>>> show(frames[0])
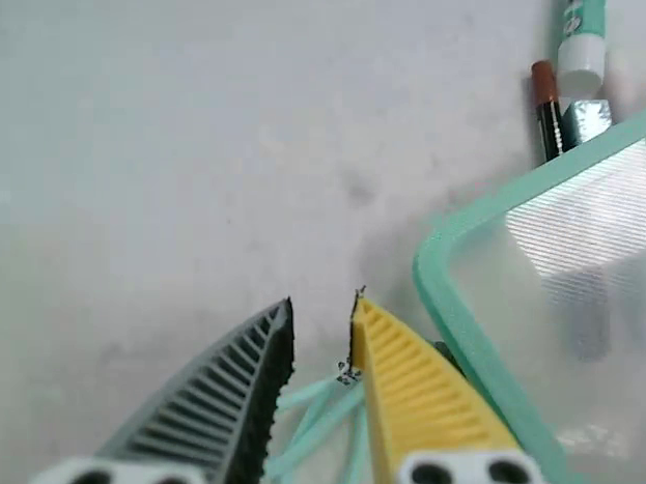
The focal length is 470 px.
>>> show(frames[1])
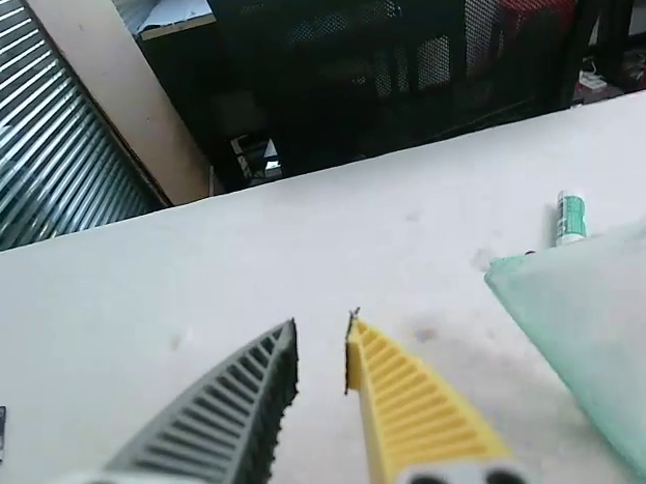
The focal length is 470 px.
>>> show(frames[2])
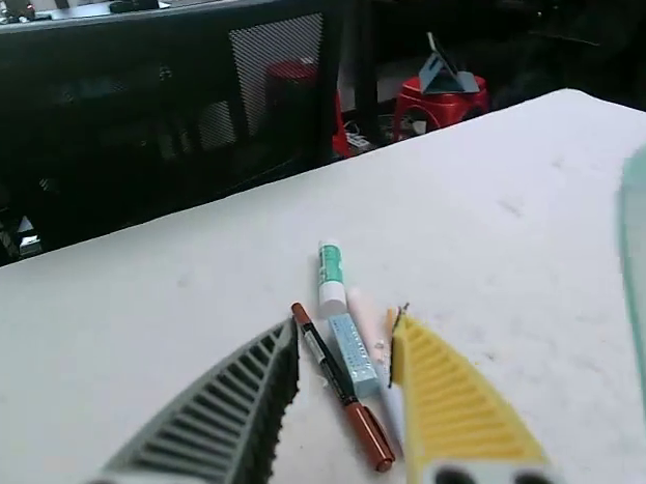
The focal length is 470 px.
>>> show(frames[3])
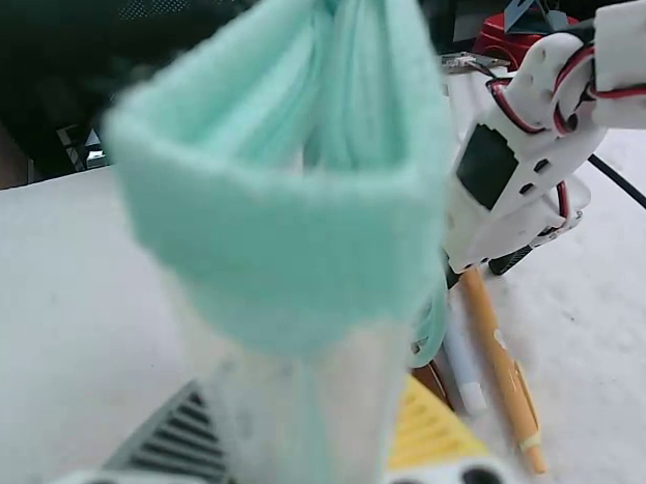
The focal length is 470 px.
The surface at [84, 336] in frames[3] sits 29.4 cm from the camera.
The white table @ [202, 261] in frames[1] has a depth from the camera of 43.5 cm.
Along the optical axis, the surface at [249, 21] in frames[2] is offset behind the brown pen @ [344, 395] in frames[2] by 21.3 cm.
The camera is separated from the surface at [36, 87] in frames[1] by 87.8 cm.
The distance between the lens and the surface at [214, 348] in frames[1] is 35.0 cm.
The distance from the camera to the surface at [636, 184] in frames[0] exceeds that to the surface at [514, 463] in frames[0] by 13.0 cm.
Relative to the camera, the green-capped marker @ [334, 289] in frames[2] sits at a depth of 34.8 cm.
